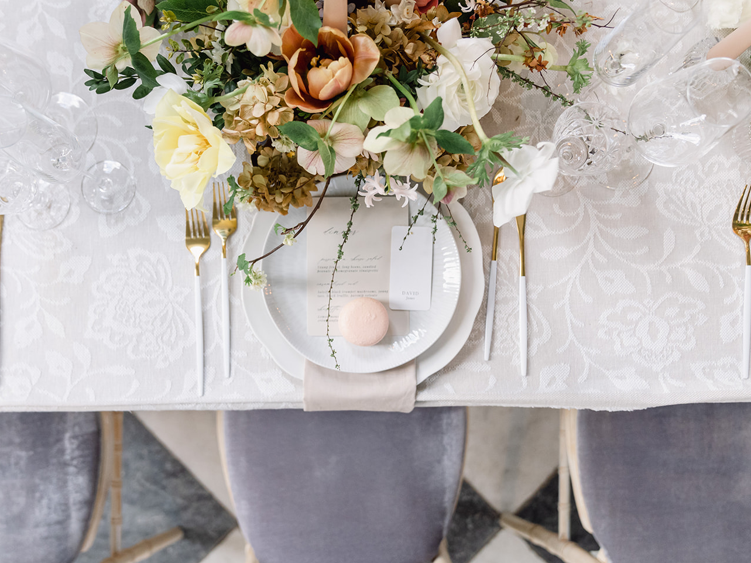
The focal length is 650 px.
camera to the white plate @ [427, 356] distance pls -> 72.9 cm
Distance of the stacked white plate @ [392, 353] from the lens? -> 72.0 cm
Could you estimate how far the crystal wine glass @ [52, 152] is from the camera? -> 68.8 cm
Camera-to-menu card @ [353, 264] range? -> 72.8 cm
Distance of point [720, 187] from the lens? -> 75.5 cm
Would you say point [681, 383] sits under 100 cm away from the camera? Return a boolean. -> true
